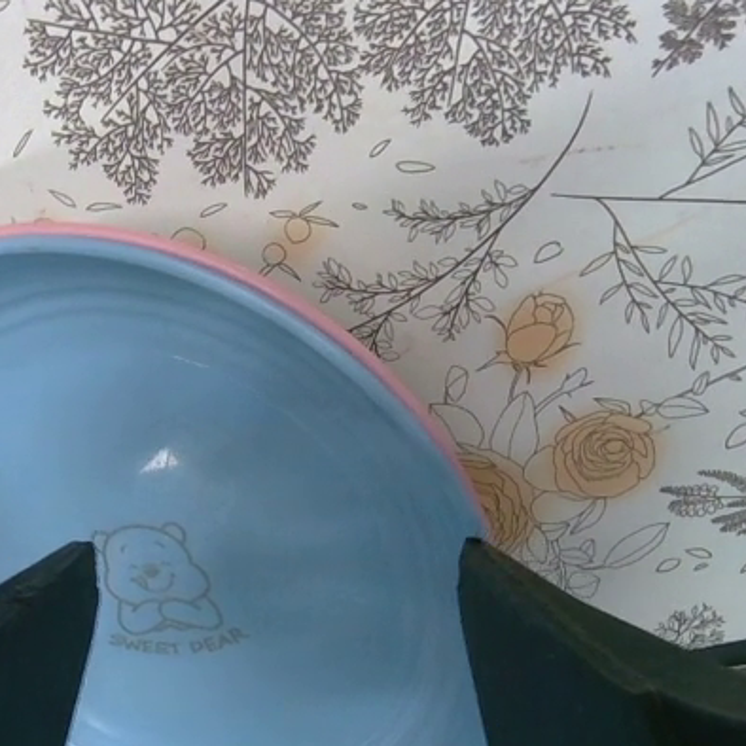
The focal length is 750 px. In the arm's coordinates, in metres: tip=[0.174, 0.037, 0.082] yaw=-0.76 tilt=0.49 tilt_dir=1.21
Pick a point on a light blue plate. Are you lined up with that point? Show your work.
Light blue plate: at (29, 392)
Where the gripper would land: (308, 487)
Offset right in the image: about -0.072 m
Offset up in the image: about 0.018 m
Image right, in the arm's axes = (cos(yaw), sin(yaw)) = (cos(-0.76), sin(-0.76)) = (0.725, -0.689)
Image up, in the arm's axes = (-sin(yaw), cos(yaw)) = (0.689, 0.725)
Move = offset right * image right + offset up * image up = -0.072 * (0.725, -0.689) + 0.018 * (0.689, 0.725) = (-0.040, 0.063) m
Target = tip + move = (0.174, 0.037) + (-0.040, 0.063) = (0.134, 0.100) m
Distance to move = sqrt((-0.040)^2 + 0.063^2) = 0.075 m
Lined up (within 0.02 m)? 0.075 >= 0.02, so no
